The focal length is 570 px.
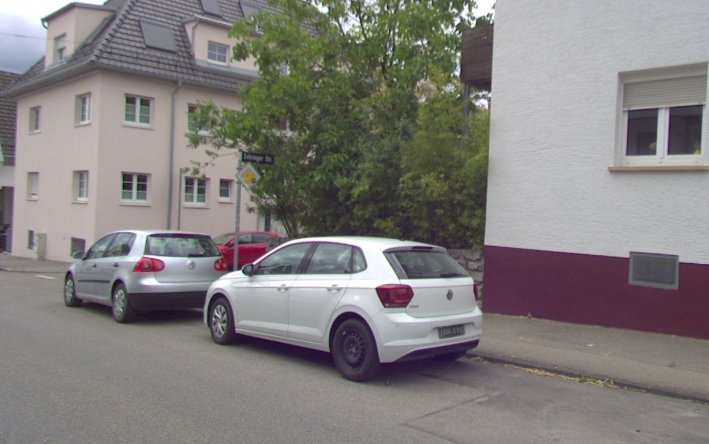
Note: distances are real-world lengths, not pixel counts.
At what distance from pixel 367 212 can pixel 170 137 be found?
46.3ft

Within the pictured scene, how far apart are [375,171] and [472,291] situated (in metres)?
5.51

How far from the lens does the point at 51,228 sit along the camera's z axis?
25.1 m

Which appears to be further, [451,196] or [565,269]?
[451,196]

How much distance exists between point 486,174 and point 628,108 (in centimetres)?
290

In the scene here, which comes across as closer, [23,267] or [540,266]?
[540,266]

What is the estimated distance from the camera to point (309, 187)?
12.1 metres

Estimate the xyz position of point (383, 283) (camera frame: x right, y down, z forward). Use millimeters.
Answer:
(298, 592, 5612)

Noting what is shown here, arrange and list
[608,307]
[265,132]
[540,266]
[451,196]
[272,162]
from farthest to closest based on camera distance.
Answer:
1. [265,132]
2. [272,162]
3. [451,196]
4. [540,266]
5. [608,307]

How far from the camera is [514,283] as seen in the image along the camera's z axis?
925cm

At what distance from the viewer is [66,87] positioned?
24.2 metres

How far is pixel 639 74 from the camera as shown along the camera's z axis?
797 cm

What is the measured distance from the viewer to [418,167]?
10.6 meters

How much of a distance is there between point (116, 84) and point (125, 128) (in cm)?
160

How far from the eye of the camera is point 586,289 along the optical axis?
836 centimetres

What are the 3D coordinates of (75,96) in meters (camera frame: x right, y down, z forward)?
(-10.94, -4.83, 23.48)

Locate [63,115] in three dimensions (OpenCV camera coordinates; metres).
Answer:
(-11.79, -4.24, 24.33)

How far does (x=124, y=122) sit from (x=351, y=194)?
14077 mm

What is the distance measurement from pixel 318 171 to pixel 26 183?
817 inches

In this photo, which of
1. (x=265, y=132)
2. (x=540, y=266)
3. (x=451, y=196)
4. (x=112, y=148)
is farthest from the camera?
(x=112, y=148)

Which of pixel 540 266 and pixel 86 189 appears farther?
pixel 86 189

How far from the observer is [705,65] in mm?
7308

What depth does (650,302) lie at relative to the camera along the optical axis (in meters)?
7.65
